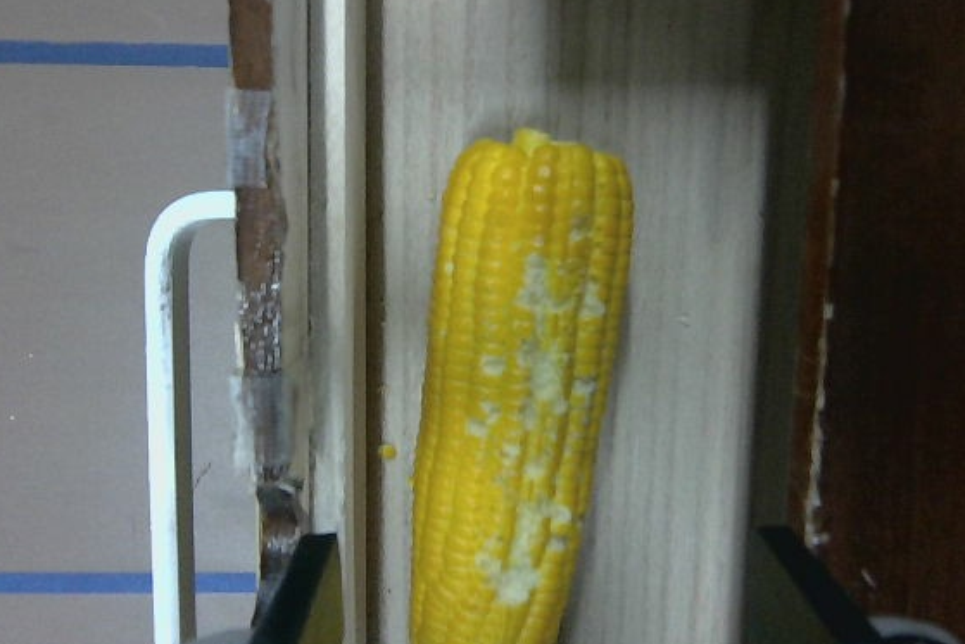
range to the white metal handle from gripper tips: 124 mm
